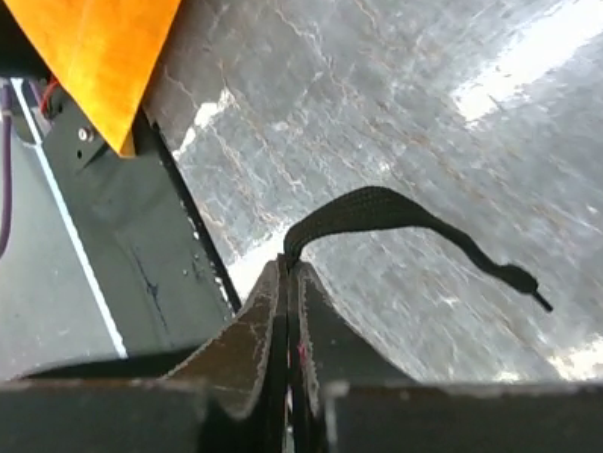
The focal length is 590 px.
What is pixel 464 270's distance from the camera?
0.872ft

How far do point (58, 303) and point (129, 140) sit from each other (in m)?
0.17

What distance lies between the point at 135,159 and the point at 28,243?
16.8 cm

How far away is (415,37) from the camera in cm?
26.3

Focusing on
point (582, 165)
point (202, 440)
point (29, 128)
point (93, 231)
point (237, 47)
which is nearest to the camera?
point (202, 440)

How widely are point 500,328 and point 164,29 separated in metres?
0.24

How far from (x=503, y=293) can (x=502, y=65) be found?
0.316ft

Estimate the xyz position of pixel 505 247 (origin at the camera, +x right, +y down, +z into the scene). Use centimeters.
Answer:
(8.7, 0.9, 25.3)

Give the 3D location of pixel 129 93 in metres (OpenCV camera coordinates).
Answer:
(-0.102, -0.079, 0.348)

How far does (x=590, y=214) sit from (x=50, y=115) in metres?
0.38

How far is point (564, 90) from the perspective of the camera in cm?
22.9

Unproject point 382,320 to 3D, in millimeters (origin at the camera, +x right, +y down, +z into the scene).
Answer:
(40, 46, 296)

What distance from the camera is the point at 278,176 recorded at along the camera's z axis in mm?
325

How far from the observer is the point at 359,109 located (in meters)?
0.29

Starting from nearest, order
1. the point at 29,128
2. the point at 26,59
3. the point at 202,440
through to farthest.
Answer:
the point at 202,440, the point at 26,59, the point at 29,128

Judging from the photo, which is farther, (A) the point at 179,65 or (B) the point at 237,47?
(A) the point at 179,65

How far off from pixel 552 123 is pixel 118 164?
11.24 inches

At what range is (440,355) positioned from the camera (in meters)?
0.28

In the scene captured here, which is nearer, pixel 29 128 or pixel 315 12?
pixel 315 12

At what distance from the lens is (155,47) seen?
13.14 inches

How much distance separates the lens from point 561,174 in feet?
0.77

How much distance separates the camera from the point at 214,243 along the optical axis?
363 mm

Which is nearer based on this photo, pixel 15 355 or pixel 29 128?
pixel 29 128
